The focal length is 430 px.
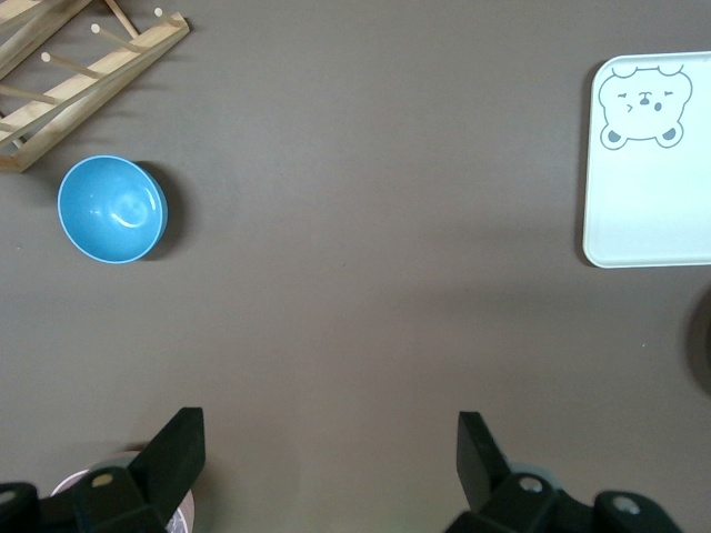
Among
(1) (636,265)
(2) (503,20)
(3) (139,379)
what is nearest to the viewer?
(2) (503,20)

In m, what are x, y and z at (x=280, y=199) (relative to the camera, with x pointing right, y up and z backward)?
(-0.105, 0.097, -0.579)

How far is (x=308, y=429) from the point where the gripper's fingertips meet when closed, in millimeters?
508

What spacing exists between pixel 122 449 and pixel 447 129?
66.5cm

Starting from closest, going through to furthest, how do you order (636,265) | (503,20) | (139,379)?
(503,20) → (636,265) → (139,379)

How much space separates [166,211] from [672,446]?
2.595 ft

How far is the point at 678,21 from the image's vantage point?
20.75 inches

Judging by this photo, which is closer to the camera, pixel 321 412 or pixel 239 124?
pixel 239 124

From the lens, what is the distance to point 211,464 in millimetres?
653

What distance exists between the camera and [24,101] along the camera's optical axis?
22.34 inches

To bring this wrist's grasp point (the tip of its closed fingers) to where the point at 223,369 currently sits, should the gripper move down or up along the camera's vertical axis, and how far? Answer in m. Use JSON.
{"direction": "down", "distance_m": 0.080}

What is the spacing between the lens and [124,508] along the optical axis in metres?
0.090

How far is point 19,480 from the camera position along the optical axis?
2.182ft

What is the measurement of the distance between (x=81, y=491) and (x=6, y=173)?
0.661 metres

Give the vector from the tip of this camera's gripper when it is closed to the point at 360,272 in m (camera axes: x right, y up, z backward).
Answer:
(0.012, 0.061, -0.429)

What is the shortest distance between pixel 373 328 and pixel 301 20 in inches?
16.23

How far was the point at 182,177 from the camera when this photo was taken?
0.576 metres

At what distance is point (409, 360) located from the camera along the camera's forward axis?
0.615 meters

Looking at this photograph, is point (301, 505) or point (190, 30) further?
point (301, 505)

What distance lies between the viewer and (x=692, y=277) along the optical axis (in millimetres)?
584

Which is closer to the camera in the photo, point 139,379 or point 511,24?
point 511,24

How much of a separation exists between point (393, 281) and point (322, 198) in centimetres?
14.9

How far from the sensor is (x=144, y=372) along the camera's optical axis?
2.062 ft

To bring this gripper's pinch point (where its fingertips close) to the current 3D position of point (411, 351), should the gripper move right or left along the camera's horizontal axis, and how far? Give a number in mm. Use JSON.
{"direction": "right", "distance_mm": 85}

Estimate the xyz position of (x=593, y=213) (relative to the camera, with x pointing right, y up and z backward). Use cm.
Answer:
(31.2, 7.7, -56.9)

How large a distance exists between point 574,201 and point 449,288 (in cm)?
20.1

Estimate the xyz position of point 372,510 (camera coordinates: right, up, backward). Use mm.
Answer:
(21, -369, -661)
